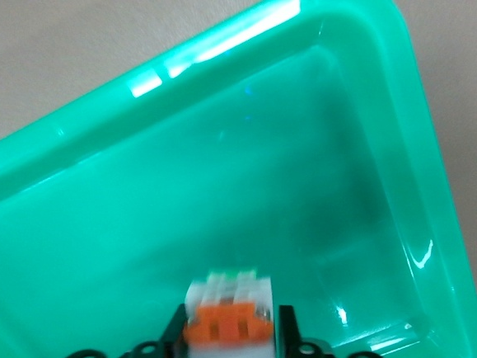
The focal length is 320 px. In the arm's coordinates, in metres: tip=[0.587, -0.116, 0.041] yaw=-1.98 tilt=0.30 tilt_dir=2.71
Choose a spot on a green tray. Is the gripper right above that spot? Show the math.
Green tray: pixel (270, 146)
Spot straight below the gripper: (235, 322)
Error right in the picture ≈ 0.020 m
Error up in the picture ≈ 0.080 m
Picture right, in the arm's axes = (cos(yaw), sin(yaw)) = (cos(-1.98), sin(-1.98)) = (-0.398, -0.917)
Picture up, in the arm's axes = (-sin(yaw), cos(yaw)) = (0.917, -0.398)
Move = error right × picture right + error up × picture up = 0.020 × (-0.398, -0.917) + 0.080 × (0.917, -0.398) = (0.065, -0.050) m
Goal = tip + move = (0.587, -0.116) + (0.065, -0.050) = (0.652, -0.166) m
Length of the move = √(0.065² + (-0.050)²) = 0.082 m
Lined up (within 0.02 m)? 0.082 ≥ 0.02, so no
